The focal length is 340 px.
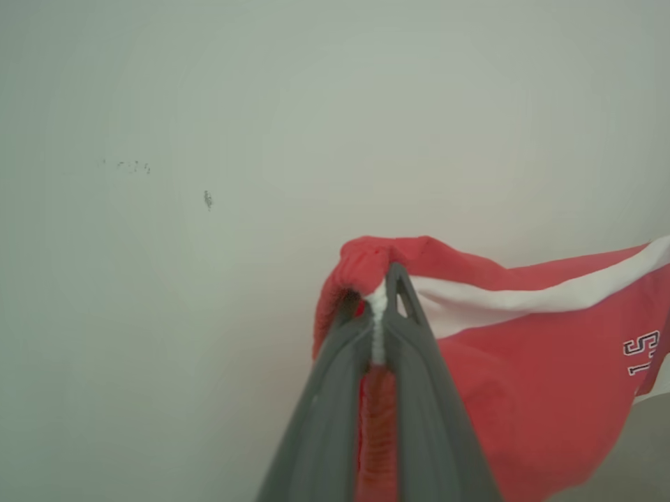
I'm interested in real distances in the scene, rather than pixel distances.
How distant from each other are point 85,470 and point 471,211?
34.7cm

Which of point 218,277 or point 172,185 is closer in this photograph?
point 172,185

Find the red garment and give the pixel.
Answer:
[541, 362]

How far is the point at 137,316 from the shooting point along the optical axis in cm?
21.1

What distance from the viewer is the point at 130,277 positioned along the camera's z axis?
8.01 inches

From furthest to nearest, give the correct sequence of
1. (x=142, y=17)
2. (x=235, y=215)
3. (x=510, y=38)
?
(x=510, y=38), (x=235, y=215), (x=142, y=17)

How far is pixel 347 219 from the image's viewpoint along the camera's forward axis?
0.24 meters

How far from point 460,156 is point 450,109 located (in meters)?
0.04

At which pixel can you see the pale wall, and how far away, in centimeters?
[275,104], 20.3 centimeters

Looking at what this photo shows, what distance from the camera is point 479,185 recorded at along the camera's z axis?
0.28 metres

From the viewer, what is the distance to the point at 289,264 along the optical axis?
0.24m

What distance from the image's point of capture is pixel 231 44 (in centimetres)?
18.5

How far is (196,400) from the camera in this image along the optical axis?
24.4 centimetres

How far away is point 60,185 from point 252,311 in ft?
0.41

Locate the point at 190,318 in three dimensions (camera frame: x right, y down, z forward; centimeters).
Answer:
(-9.1, 4.3, 22.4)

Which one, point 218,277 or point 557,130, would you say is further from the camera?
point 557,130

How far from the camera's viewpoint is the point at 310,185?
22.7 cm

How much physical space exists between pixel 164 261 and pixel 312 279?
0.310 ft

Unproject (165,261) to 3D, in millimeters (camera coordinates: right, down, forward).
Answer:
(-99, 6, 208)
